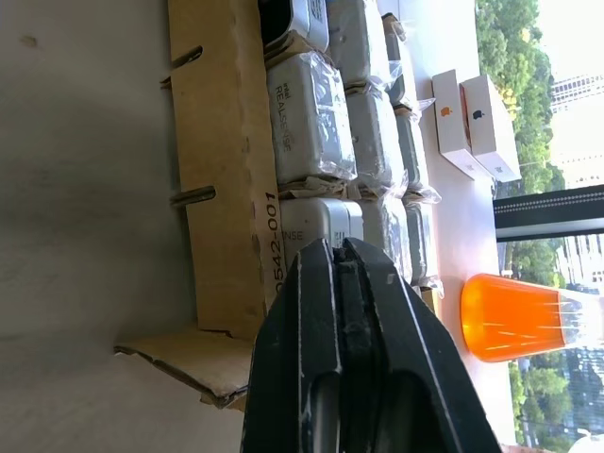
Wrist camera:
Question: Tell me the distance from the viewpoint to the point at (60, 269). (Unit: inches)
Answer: roughly 3.7 inches

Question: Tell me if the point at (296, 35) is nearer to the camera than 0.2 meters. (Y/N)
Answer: Y

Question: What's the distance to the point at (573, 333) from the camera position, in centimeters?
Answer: roughly 32.7 centimeters

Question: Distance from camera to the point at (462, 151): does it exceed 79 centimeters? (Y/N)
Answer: N

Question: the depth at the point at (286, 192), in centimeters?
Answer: roughly 11.6 centimeters

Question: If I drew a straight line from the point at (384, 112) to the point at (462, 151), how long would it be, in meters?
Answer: roughly 0.237 meters

